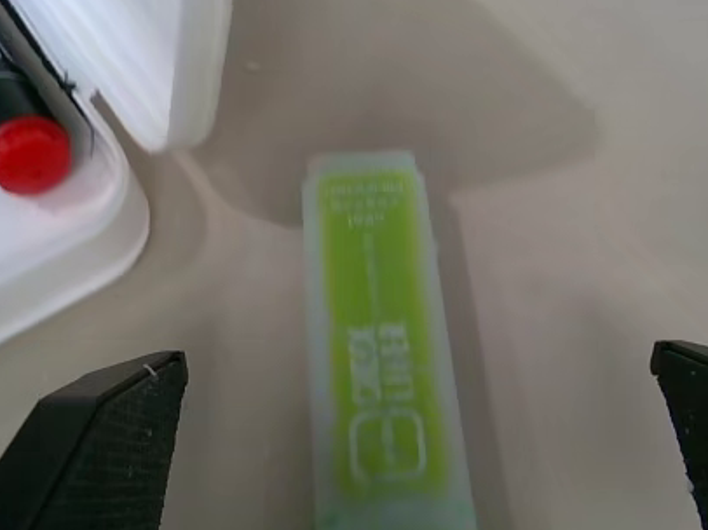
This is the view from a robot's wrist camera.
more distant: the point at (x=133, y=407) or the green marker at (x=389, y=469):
The green marker at (x=389, y=469)
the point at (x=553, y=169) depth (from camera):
15.6cm
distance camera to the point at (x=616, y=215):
14.8cm
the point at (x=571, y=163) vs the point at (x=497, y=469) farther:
The point at (x=571, y=163)
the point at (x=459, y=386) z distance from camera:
12.9cm
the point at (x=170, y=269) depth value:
14.0cm
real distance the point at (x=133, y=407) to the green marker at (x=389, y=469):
4.3cm
